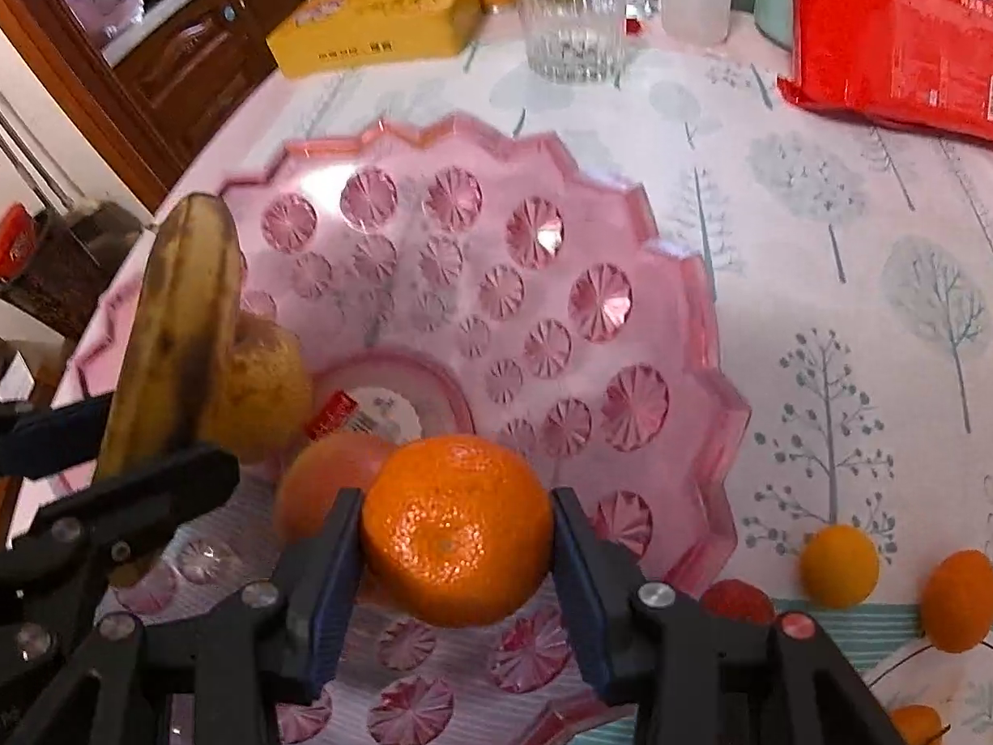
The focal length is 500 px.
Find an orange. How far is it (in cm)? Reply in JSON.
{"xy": [454, 509], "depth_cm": 9.9}
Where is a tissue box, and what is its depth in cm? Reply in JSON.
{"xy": [396, 20], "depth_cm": 33.4}
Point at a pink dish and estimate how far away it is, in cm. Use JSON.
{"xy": [454, 279], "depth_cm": 22.5}
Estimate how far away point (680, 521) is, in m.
0.12
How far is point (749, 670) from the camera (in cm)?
6.1
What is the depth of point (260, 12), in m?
1.12
